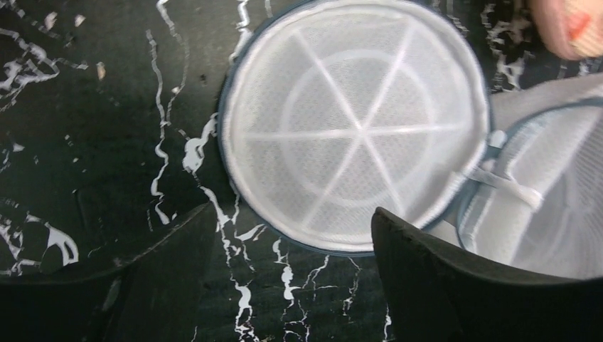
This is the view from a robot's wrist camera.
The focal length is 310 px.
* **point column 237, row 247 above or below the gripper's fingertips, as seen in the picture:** below
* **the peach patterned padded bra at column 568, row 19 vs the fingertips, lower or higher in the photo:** higher
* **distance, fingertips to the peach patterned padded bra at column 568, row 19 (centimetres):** 21.4
